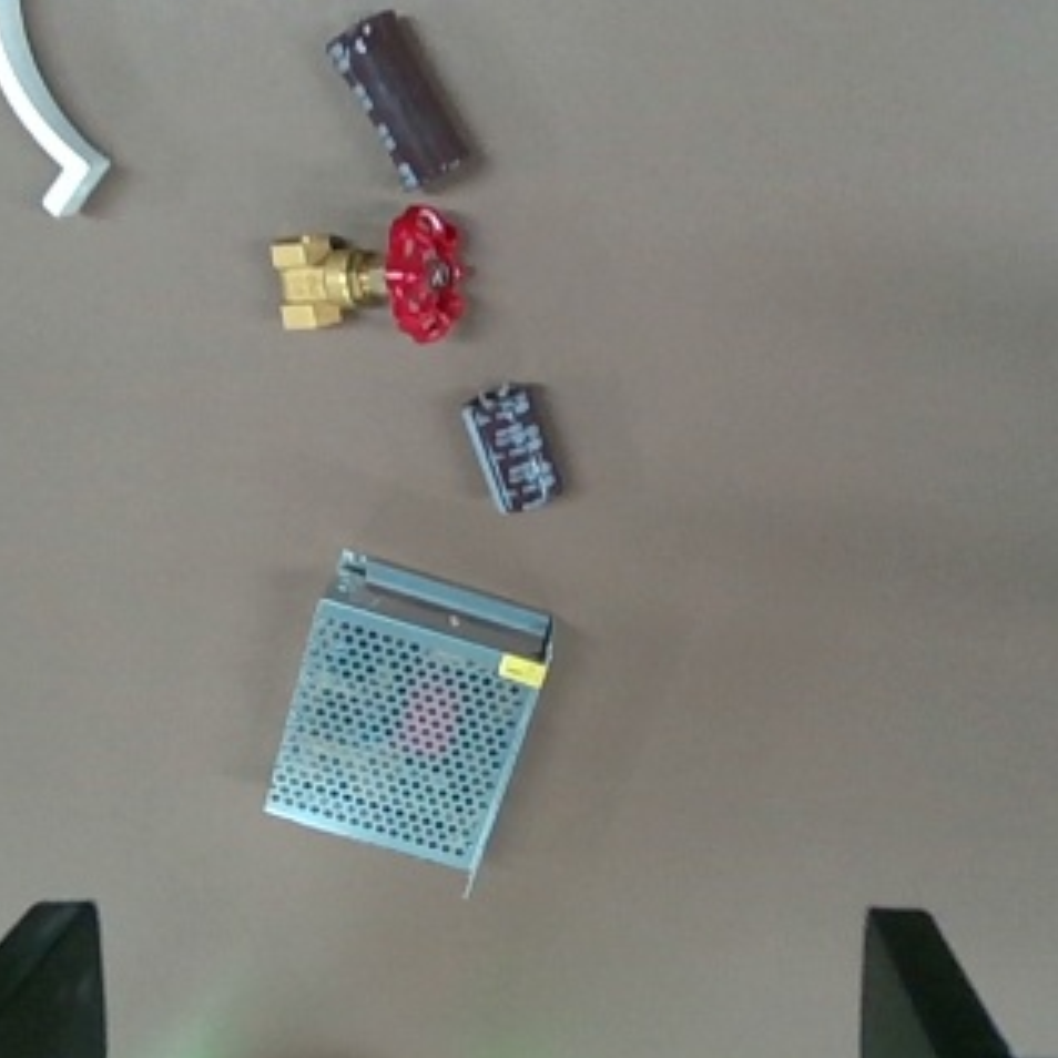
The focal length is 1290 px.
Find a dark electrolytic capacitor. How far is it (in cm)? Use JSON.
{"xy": [377, 58], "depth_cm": 47.5}
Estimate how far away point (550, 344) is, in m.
0.533
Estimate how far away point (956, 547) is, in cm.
55.2
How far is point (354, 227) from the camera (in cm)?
52.1
